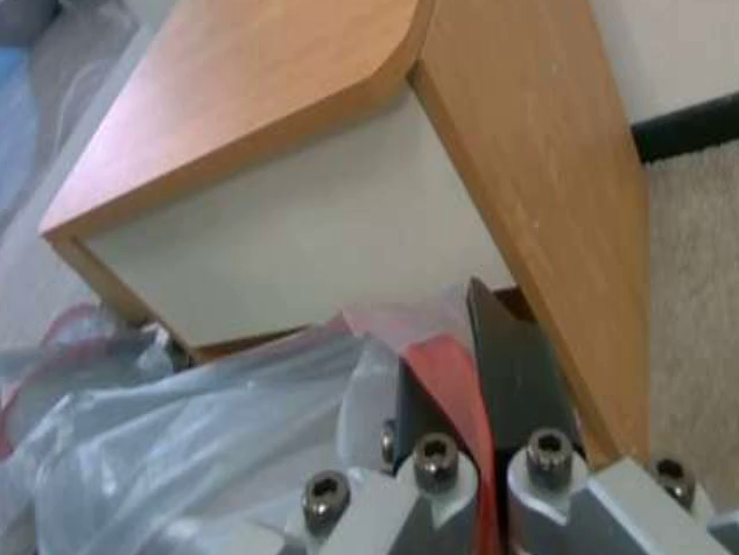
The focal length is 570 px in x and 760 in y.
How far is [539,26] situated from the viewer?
1.444 ft

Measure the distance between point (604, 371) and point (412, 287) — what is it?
18.2cm

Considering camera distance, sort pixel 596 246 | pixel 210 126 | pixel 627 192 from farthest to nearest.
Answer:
1. pixel 627 192
2. pixel 596 246
3. pixel 210 126

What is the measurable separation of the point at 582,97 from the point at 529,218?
7.39 inches

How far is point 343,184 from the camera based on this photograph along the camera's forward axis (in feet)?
1.281

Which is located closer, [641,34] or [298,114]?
[298,114]

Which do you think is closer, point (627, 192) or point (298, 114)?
point (298, 114)

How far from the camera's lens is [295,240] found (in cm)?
45.6

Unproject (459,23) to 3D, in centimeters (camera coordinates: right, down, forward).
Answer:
(5.4, -11.4, 33.3)

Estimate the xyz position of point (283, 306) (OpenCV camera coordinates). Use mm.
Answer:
(-77, 19, 533)

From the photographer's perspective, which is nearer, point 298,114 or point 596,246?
point 298,114

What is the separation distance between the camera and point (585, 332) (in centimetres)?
44.8

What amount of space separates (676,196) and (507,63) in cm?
41.3

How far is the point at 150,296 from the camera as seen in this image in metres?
0.583

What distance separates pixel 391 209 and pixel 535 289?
10.8 cm

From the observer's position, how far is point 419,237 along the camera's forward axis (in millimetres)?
407

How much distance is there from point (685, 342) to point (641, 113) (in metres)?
0.256

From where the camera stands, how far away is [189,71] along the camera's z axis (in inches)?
19.87

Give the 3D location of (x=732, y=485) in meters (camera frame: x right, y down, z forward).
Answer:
(0.338, 0.146, 0.499)

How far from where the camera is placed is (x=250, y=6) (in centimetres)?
49.4

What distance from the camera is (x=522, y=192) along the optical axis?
1.238ft

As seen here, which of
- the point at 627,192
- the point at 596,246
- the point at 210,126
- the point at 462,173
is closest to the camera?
the point at 462,173

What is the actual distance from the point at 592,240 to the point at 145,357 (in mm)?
794
